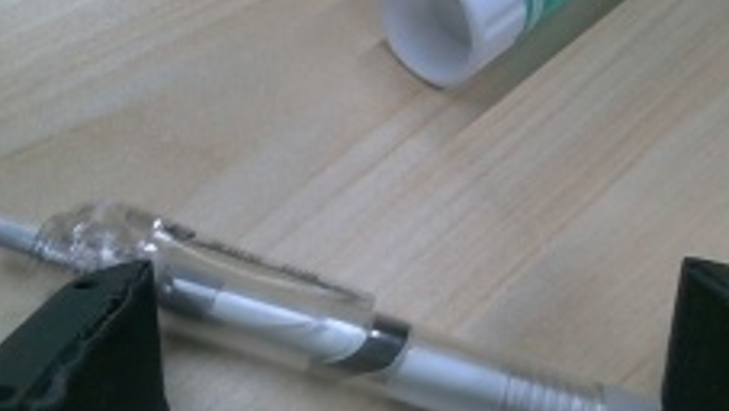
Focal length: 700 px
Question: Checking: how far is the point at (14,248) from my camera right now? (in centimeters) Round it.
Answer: Looks like 11 cm.

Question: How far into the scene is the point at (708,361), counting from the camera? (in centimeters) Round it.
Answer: That's 9 cm.

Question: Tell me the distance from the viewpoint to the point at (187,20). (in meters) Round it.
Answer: 0.14 m from the camera.

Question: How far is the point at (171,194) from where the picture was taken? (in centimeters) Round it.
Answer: 12 cm from the camera.

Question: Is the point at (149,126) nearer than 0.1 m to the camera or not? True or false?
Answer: false

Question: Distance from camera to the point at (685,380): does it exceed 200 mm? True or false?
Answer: false

